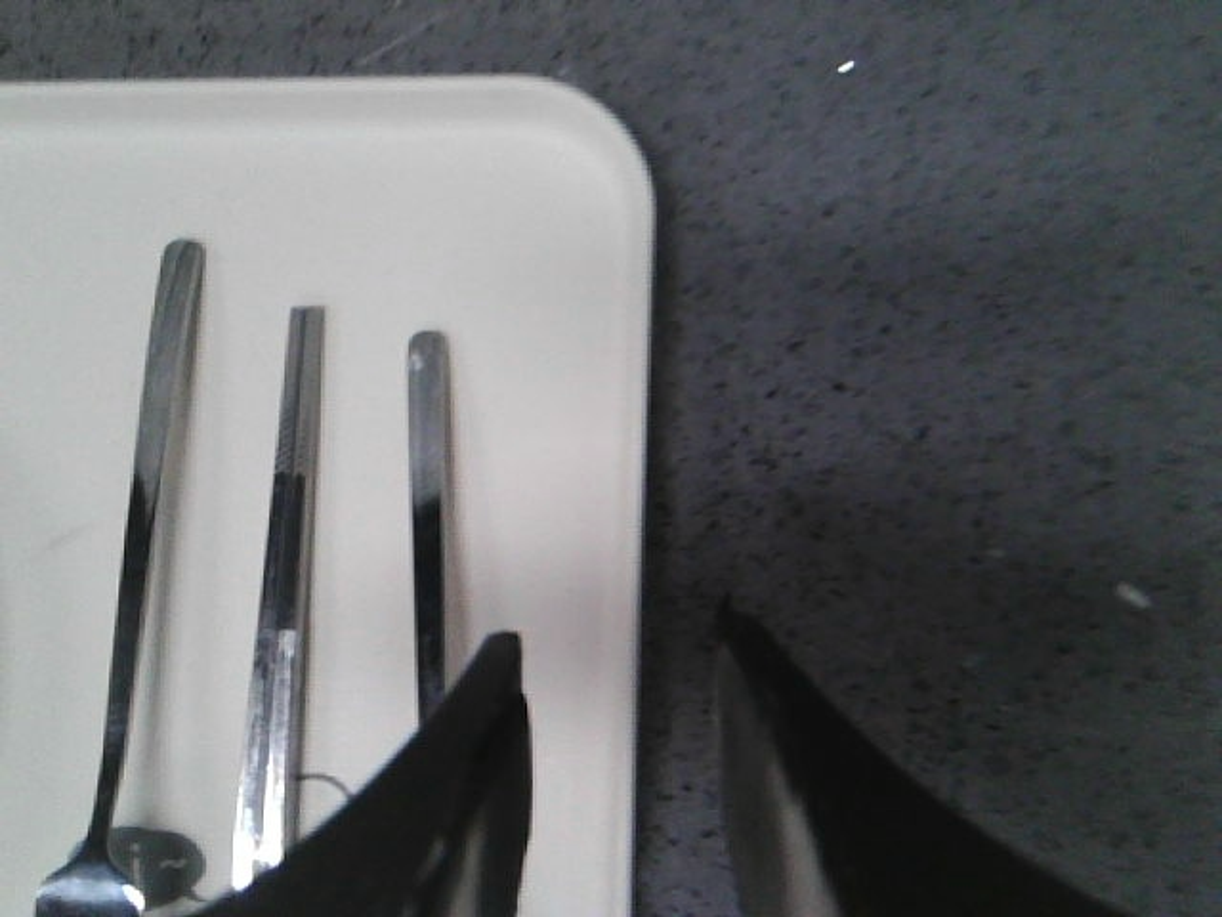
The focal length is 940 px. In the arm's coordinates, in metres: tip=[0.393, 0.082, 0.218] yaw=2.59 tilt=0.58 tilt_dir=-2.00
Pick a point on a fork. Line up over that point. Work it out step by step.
Fork: at (86, 887)
Going straight down, the gripper lands at: (660, 669)
Error right in the picture ~ -0.121 m
Error up in the picture ~ -0.043 m
Picture right, in the arm's axes = (cos(yaw), sin(yaw)) = (cos(2.59), sin(2.59)) = (-0.852, 0.524)
Picture up, in the arm's axes = (-sin(yaw), cos(yaw)) = (-0.524, -0.852)
Move = error right * picture right + error up * picture up = -0.121 * (-0.852, 0.524) + (-0.043) * (-0.524, -0.852) = (0.126, -0.027) m
New position = tip + move = (0.393, 0.082) + (0.126, -0.027) = (0.519, 0.055) m
Length of the move = sqrt(0.126**2 + (-0.027)**2) = 0.129 m
Already lined up (within 0.02 m)? 0.129 >= 0.02, so no
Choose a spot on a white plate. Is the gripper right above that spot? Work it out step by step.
White plate: at (478, 209)
Going straight down, the gripper lands at: (660, 669)
Error right in the picture ~ -0.041 m
Error up in the picture ~ 0.110 m
Picture right, in the arm's axes = (cos(yaw), sin(yaw)) = (cos(2.59), sin(2.59)) = (-0.852, 0.524)
Picture up, in the arm's axes = (-sin(yaw), cos(yaw)) = (-0.524, -0.852)
Move = error right * picture right + error up * picture up = -0.041 * (-0.852, 0.524) + 0.110 * (-0.524, -0.852) = (-0.023, -0.115) m
New position = tip + move = (0.393, 0.082) + (-0.023, -0.115) = (0.370, -0.033) m
Length of the move = sqrt((-0.023)**2 + (-0.115)**2) = 0.117 m
Lined up (within 0.02 m)? 0.117 >= 0.02, so no
